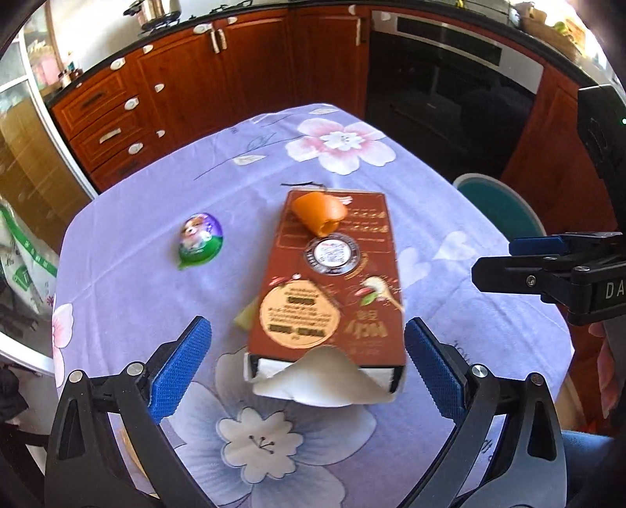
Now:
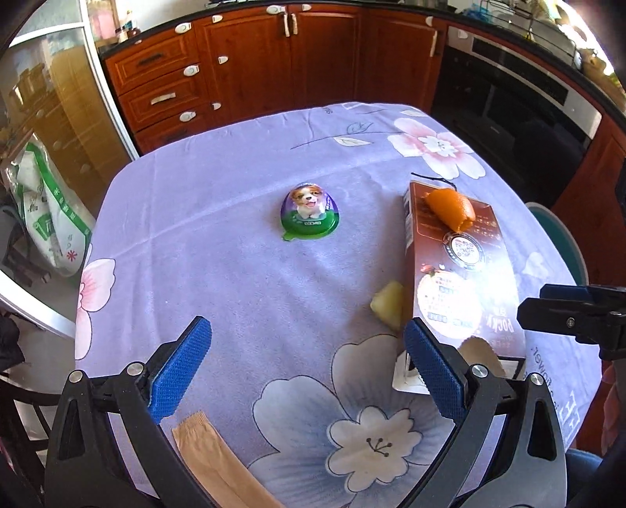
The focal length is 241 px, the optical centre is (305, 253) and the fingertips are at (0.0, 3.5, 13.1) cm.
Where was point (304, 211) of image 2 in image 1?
[188, 243]
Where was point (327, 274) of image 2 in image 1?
[209, 295]
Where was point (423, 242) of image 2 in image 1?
[281, 254]
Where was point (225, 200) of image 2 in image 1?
[140, 241]
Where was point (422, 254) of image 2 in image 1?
[275, 267]
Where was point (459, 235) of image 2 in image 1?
[328, 238]
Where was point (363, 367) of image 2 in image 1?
[238, 373]
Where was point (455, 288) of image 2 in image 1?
[308, 296]
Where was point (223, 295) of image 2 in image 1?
[139, 322]
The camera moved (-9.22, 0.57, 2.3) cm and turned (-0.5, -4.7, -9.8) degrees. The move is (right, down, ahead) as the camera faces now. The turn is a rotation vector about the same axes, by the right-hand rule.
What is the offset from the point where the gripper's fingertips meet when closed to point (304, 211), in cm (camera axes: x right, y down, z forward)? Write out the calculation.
Same point in image 1: (188, 243)
Lens distortion: too large to triangulate
Estimated depth ≈ 20.0 cm
Right of the camera = (x − centre x) × depth ÷ focal length = (304 − 305) × 20.0 ÷ 241 = -0.1 cm
Down from the camera = (y − centre y) × depth ÷ focal length = (211 − 253) × 20.0 ÷ 241 = -3.5 cm
Offset = (right, down, depth) − fingertips = (-0.1, -3.5, 20.0) − (0.0, 3.5, 13.1) = (-0.1, -7.0, 6.9) cm
Would the fingertips close on that exact spot? no
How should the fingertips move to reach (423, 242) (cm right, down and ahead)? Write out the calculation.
Same point in image 1: (281, 254)
Lens distortion: too large to triangulate
Estimated depth ≈ 16.5 cm
Right of the camera ≈ 8.9 cm
Down from the camera ≈ -0.9 cm
Offset = (right, down, depth) − fingertips = (8.9, -0.9, 16.5) − (0.0, 3.5, 13.1) = (8.9, -4.4, 3.4) cm
Would the fingertips close on that exact spot? no
